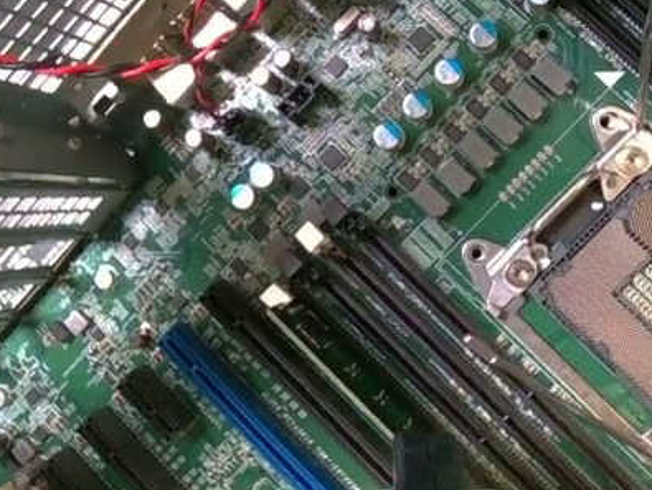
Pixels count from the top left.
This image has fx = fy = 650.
which one closer to camera, the spot at (580, 301) or the spot at (127, 482)?
the spot at (580, 301)

What's the camera's distance to the spot at (330, 198)?
approx. 18.9 centimeters

Measure how far the spot at (406, 38) and the spot at (304, 22) are from each other.
approx. 3.4 centimeters

Give the depth of the spot at (406, 38) relative to the camera.
approx. 20.1 centimeters

